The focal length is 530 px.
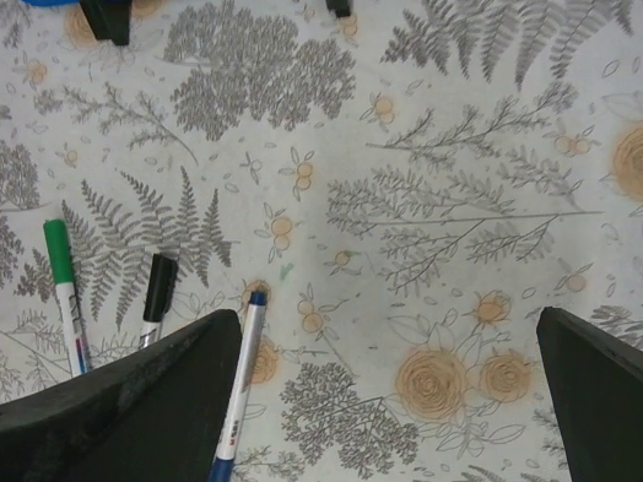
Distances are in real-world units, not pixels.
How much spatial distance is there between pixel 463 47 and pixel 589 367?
0.797 feet

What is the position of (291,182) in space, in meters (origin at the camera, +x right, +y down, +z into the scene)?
(-0.017, -0.035, 0.328)

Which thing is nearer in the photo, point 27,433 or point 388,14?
point 27,433

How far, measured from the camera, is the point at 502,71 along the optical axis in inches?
11.63

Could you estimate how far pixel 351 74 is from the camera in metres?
0.32

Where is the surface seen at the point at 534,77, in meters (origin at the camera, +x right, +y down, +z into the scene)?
(0.121, -0.093, 0.290)

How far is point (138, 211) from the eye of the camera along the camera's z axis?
0.36 meters

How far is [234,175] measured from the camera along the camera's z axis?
1.114ft

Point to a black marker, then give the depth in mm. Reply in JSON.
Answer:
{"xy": [156, 298], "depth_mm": 338}

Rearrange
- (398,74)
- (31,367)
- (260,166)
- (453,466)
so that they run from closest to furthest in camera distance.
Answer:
1. (453,466)
2. (398,74)
3. (260,166)
4. (31,367)

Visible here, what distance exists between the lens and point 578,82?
0.28 meters

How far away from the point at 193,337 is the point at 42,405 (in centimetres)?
3.7

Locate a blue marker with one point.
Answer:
(234, 411)

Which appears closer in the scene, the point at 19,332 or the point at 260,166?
the point at 260,166

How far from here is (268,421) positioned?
0.32 meters

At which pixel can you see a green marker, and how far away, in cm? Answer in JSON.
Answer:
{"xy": [65, 294], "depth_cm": 35.7}

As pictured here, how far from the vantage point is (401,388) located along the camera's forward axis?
0.30 meters

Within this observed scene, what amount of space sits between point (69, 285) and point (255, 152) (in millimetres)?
147

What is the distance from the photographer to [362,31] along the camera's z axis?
32.3 centimetres

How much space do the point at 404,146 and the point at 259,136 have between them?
0.09 m
